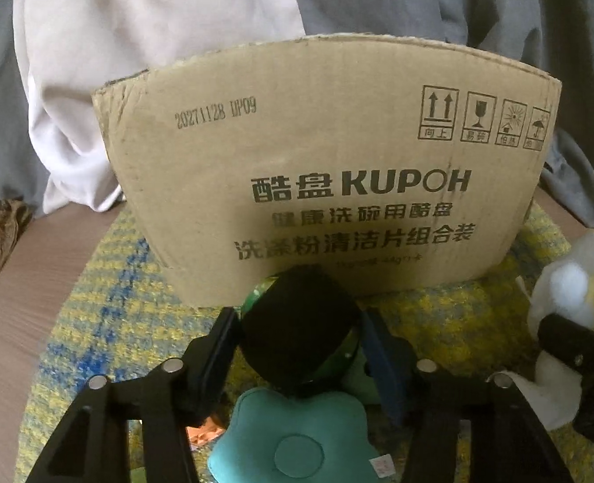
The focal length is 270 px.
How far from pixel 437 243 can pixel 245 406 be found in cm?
13.3

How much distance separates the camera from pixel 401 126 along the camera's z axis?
0.315ft

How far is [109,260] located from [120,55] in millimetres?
246

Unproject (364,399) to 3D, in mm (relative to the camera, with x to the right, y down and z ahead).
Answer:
(34, 80, 119)

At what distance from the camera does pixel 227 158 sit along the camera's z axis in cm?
10.5

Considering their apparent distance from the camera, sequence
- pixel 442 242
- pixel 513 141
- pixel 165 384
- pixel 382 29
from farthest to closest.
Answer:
pixel 382 29, pixel 442 242, pixel 513 141, pixel 165 384

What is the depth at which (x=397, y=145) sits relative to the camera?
0.102 m

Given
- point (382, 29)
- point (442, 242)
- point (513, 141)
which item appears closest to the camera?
point (513, 141)

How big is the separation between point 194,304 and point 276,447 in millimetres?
113

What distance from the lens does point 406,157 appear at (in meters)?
0.105

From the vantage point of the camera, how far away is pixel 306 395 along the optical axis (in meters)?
0.113

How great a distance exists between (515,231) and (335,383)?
147 mm

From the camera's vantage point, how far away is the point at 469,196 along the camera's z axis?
119 mm

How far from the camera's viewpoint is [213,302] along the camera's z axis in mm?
173

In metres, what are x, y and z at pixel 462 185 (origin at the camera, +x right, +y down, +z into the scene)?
(0.081, -0.028, 0.114)

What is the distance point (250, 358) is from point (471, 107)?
147mm

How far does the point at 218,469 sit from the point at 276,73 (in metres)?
0.161

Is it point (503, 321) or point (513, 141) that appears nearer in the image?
point (513, 141)

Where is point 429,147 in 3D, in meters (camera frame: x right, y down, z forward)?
(0.056, -0.040, 0.101)

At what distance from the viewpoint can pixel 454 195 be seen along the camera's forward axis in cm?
11.9

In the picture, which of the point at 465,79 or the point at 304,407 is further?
the point at 304,407

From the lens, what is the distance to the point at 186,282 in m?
0.159

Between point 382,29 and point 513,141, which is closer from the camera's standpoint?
point 513,141
